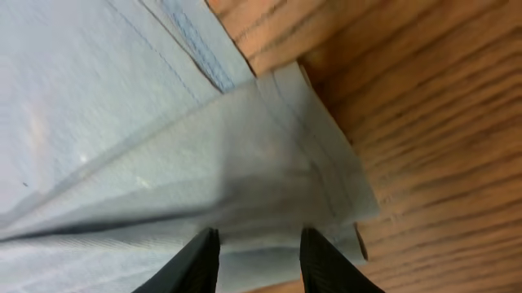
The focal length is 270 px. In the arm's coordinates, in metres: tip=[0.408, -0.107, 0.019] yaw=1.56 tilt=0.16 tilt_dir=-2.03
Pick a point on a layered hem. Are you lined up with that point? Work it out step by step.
Layered hem: at (277, 163)
Where the gripper would land: (266, 203)
Gap right in the image ~ 0.004 m
Gap up in the image ~ 0.020 m
Image right, in the arm's axes = (cos(yaw), sin(yaw)) = (cos(1.56), sin(1.56)) = (0.011, 1.000)
Image up, in the arm's axes = (-sin(yaw), cos(yaw)) = (-1.000, 0.011)
Move = gap right * image right + gap up * image up = 0.004 * (0.011, 1.000) + 0.020 * (-1.000, 0.011) = (-0.020, 0.004) m
Goal = tip + move = (0.408, -0.107) + (-0.020, 0.004) = (0.388, -0.103) m
Distance to move = sqrt((-0.020)**2 + 0.004**2) = 0.02040 m
Lined up (within 0.02 m)? 0.02040 >= 0.02, so no
